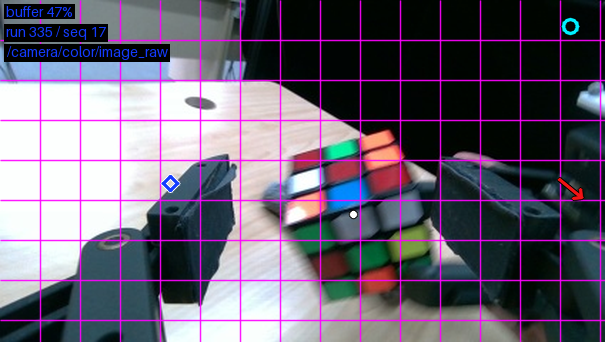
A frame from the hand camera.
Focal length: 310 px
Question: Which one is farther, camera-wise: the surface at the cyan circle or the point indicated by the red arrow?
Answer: The surface at the cyan circle

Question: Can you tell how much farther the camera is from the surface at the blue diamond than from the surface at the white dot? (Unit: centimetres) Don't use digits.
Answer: Eighteen centimetres

